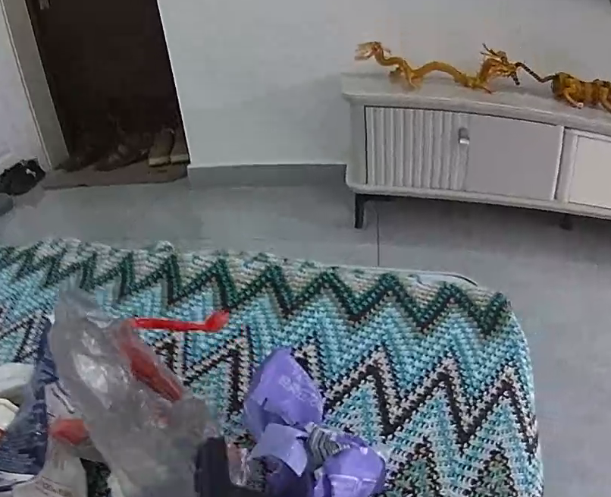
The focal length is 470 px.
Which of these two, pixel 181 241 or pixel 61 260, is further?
pixel 181 241

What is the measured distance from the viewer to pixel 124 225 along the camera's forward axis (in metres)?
1.523

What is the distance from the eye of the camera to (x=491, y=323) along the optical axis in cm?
29.9

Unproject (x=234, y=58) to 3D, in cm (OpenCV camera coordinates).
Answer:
(-20.4, -63.5, 145.2)

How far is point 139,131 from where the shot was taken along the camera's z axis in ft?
6.978

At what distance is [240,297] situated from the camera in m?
0.332

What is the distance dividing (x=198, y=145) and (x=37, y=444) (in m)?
1.577

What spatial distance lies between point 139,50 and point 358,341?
7.134 feet

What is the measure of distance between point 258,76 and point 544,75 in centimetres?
93.4

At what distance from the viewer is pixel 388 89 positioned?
3.988ft

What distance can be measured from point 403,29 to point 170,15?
2.469ft

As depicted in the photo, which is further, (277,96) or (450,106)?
(277,96)

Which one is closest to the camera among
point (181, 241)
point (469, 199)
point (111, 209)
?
point (469, 199)

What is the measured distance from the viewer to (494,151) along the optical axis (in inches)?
47.55

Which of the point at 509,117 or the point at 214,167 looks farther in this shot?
the point at 214,167

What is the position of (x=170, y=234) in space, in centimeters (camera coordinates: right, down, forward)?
(-42.7, -5.1, 144.3)

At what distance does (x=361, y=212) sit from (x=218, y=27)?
0.749 metres

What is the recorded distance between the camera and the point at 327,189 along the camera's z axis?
64.41 inches

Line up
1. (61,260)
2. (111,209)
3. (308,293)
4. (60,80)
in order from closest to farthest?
(308,293)
(61,260)
(111,209)
(60,80)

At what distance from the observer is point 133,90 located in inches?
84.37

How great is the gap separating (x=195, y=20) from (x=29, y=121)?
4.084ft

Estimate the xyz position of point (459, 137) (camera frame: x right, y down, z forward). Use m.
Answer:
(0.426, -0.308, 1.204)

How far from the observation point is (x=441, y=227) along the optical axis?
1391 mm
